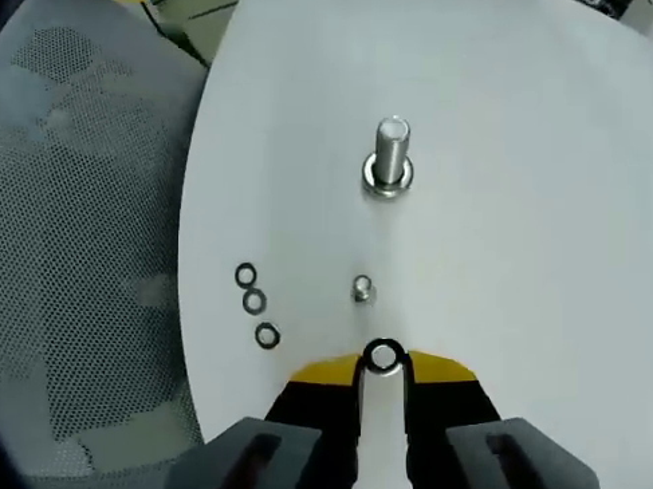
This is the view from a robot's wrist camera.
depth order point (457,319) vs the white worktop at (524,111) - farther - The white worktop at (524,111)
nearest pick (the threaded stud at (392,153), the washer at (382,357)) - The washer
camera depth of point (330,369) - 9.5 centimeters
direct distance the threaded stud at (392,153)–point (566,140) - 21.5 centimeters
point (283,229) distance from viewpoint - 21.4 centimeters
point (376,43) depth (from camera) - 25.1 centimeters
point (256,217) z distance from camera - 21.9 centimeters
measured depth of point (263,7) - 30.4 centimeters
